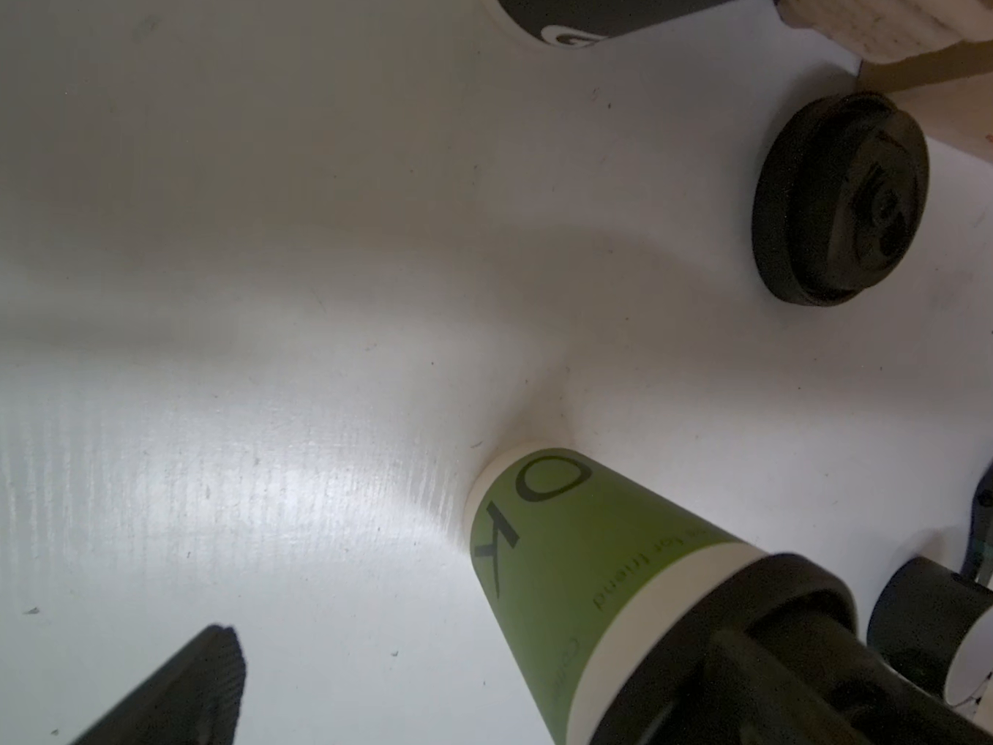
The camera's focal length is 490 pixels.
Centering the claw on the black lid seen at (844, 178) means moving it 15.8 centimeters right and 6.7 centimeters up.
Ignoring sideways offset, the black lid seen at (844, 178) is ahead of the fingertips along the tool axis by 15.6 centimeters.
